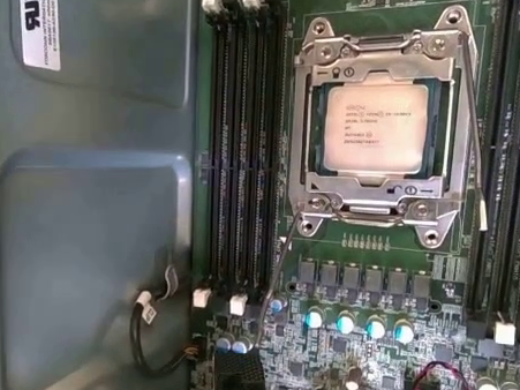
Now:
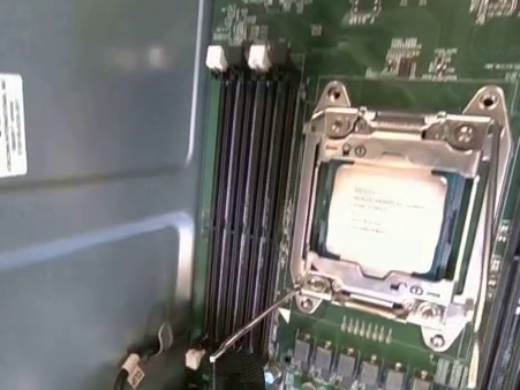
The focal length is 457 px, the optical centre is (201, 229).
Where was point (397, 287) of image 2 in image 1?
[393, 191]
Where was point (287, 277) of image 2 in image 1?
[286, 205]
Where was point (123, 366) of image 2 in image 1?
[137, 301]
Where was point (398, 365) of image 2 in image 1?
[398, 269]
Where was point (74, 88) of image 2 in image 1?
[96, 2]
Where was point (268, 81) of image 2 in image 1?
[258, 22]
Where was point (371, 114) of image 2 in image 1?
[355, 40]
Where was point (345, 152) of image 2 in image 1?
[335, 75]
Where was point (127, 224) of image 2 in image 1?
[138, 152]
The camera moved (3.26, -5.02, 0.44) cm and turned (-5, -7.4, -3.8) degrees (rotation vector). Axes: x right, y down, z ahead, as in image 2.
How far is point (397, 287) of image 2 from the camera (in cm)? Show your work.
Same point in image 1: (393, 191)
Lens distortion: small
With the camera's turn undone = (393, 191) rotated by (5, 7.4, 3.8) degrees = (473, 162)
Shift in y = 162 − 287 = -125 px
Pixels from centre = 162 − 229 = -67 px
Depth = (focal length × move down − pixels from centre × move ahead) / shift = (457 × (-5.02) − (-67) × 0.44) / (-125) = (-2294.14 − (-29.48)) / (-125) = -2264.66 / (-125) = 18.1 cm
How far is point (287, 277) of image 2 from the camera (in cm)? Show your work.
Same point in image 1: (286, 205)
Lens distortion: small
With the camera's turn undone = (286, 205) rotated by (5, 7.4, 3.8) degrees = (353, 171)
Shift in y = 171 − 277 = -106 px
Pixels from centre = 171 − 229 = -58 px
Depth = (focal length × move down − pixels from centre × move ahead) / shift = (457 × (-5.02) − (-58) × 0.44) / (-106) = (-2294.14 − (-25.52)) / (-106) = -2268.62 / (-106) = 21.4 cm
